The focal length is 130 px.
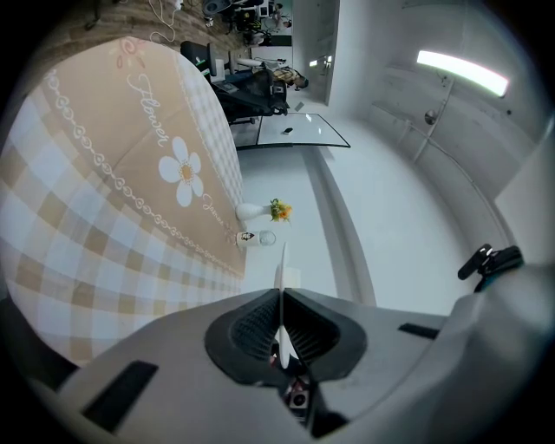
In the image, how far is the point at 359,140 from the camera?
5.061 feet

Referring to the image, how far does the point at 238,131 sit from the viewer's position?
1436 mm

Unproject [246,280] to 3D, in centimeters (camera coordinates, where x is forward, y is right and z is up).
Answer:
(77.1, -20.4, -35.9)

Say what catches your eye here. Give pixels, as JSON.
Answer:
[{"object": "plate", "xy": [282, 269]}]

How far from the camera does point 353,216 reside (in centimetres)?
83.8

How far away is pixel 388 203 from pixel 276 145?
108.4cm

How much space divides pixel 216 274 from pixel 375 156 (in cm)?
197.4

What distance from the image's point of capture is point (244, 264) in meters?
0.80

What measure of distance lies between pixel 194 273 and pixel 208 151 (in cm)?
41.5

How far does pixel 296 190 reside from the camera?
117.8cm

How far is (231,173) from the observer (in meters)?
0.66

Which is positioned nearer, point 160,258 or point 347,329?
point 347,329

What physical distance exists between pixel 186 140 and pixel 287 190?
95.7cm

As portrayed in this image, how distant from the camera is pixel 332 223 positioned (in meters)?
0.99

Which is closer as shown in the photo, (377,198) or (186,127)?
(186,127)

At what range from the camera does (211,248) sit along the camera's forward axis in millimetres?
421

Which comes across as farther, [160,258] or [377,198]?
[377,198]

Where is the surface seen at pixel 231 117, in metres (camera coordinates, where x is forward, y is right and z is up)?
(1.245, -0.555, 1.241)
